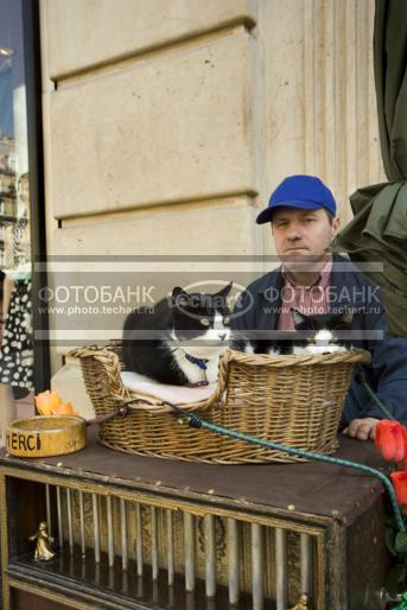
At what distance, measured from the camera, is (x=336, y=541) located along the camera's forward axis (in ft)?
2.50

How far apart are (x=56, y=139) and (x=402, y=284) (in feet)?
6.58

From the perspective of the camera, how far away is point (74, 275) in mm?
2509

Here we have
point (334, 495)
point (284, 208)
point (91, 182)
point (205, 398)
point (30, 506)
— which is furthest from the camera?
point (91, 182)

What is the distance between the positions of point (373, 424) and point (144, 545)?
0.59 m

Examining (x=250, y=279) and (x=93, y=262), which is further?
(x=93, y=262)

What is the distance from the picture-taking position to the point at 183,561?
106 centimetres

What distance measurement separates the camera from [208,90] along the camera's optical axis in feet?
6.85

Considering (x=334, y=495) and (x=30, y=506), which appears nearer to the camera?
(x=334, y=495)

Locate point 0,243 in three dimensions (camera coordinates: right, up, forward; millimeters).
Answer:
(-1168, 352, 2957)

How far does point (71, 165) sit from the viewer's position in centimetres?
249

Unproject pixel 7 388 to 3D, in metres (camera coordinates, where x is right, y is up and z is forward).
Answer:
(-1.09, -0.47, 2.87)

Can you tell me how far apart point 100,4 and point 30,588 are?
234 centimetres

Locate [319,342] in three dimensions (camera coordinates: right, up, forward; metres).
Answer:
(0.26, -0.08, 1.13)

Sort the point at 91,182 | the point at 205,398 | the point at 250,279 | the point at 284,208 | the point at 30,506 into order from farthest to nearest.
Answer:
the point at 91,182 → the point at 250,279 → the point at 284,208 → the point at 30,506 → the point at 205,398

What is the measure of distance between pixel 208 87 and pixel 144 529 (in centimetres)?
170

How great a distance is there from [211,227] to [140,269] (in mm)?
406

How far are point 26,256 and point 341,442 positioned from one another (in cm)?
215

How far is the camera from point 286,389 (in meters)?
0.97

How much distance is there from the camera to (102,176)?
7.87ft

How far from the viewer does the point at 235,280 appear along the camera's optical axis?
2.01m

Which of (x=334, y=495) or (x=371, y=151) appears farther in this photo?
(x=371, y=151)

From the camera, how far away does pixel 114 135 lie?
2.35 m
